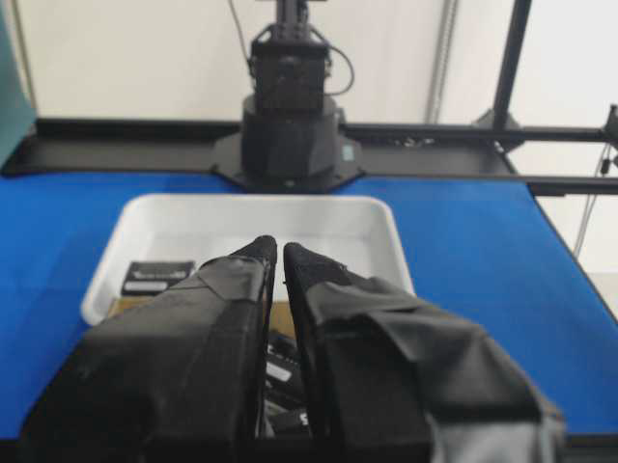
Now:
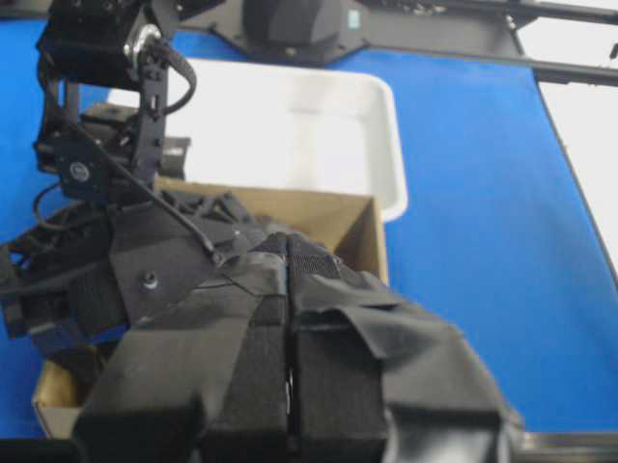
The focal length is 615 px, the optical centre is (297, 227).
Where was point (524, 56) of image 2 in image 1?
[517, 174]
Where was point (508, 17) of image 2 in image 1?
[496, 143]
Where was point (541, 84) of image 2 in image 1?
[538, 198]
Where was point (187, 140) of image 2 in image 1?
[191, 264]
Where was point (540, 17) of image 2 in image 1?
[526, 141]
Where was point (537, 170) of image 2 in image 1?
[547, 274]
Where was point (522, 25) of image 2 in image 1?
[511, 149]
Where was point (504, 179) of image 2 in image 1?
[515, 285]
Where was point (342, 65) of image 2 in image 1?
[340, 192]
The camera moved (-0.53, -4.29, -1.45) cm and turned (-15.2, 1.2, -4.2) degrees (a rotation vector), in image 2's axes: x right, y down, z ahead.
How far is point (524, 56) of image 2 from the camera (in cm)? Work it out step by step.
Match in image 1: (517, 174)
Lens distortion: small
Without the rotation = (517, 174) rotated by (15.2, -1.2, 4.2) degrees = (524, 20)
Parallax in y = 20 - 56 = -36 px
Pixels from centre = 20 - 227 = -207 px
Depth = (focal length * move down - pixels from centre * move ahead) / parallax = (615 * (-4.29) - (-207) * (-1.45)) / (-36) = (-2638.35 - 300.15) / (-36) = -2938.5 / (-36) = 81.6 cm
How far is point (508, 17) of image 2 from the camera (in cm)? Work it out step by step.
Match in image 1: (496, 143)
Lens distortion: small
Without the rotation = (496, 143) rotated by (15.2, -1.2, 4.2) degrees = (508, -16)
Parallax in y = -16 - 17 = -33 px
Pixels from centre = -16 - 227 = -243 px
Depth = (focal length * move down - pixels from centre * move ahead) / parallax = (615 * (-4.29) - (-243) * (-1.45)) / (-33) = (-2638.35 - 352.35) / (-33) = -2990.7 / (-33) = 90.6 cm
